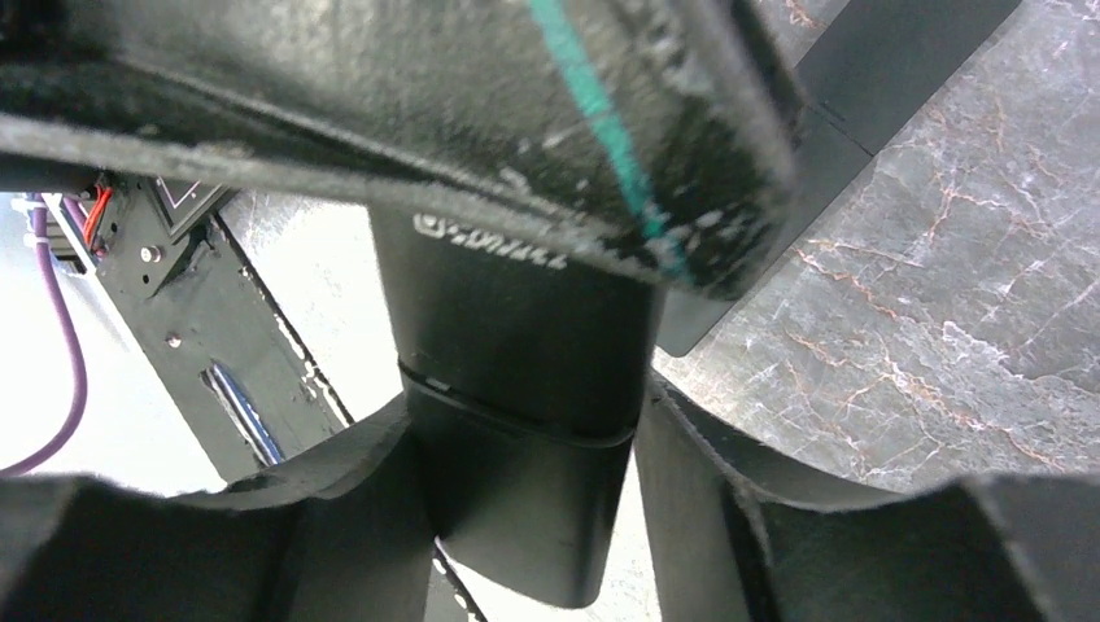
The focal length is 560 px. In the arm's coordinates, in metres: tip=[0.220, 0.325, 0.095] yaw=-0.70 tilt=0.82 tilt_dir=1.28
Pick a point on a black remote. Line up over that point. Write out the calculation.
Black remote: at (520, 324)
Going straight down, the gripper lands at: (626, 324)
Error right in the image ≈ 0.029 m, ignoring height (the point only appears left of the landing spot because of the viewpoint)
Error up in the image ≈ 0.027 m
Image right, in the arm's axes = (cos(yaw), sin(yaw)) = (cos(-0.70), sin(-0.70)) = (0.765, -0.644)
Image up, in the arm's axes = (-sin(yaw), cos(yaw)) = (0.644, 0.765)
Move = error right * image right + error up * image up = 0.029 * (0.765, -0.644) + 0.027 * (0.644, 0.765) = (0.040, 0.002) m
New position = tip + move = (0.220, 0.325) + (0.040, 0.002) = (0.260, 0.327) m
Distance to move = sqrt(0.040^2 + 0.002^2) = 0.040 m
Already lined up (within 0.02 m)? 0.040 >= 0.02, so no
